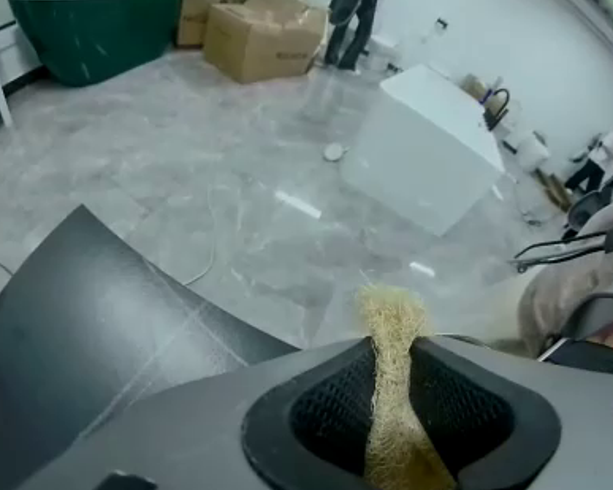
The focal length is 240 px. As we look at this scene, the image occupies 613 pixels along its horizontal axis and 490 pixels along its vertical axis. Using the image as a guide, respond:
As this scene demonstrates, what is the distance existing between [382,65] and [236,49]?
2282mm

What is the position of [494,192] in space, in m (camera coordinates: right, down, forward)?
(1.824, -0.507, 1.831)

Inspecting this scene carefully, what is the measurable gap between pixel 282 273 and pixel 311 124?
1145 millimetres

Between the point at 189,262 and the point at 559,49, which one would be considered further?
the point at 559,49

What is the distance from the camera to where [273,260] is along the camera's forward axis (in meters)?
1.045

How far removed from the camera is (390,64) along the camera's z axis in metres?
2.778

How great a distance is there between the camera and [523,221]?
1.712 meters

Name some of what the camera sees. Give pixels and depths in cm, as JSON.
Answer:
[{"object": "scrubber", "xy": [388, 356], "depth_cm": 9.5}]

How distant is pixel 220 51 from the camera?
1618 mm

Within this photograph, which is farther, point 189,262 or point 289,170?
point 289,170

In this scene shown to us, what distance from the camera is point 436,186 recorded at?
44.43 inches

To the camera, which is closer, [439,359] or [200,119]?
[439,359]

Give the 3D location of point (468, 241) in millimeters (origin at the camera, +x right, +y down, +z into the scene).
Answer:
(1070, -4, 1365)

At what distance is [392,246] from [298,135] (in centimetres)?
94.5

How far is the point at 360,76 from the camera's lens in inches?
96.40

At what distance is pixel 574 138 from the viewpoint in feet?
6.549

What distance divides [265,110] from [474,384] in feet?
6.063

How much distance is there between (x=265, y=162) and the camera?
1325mm
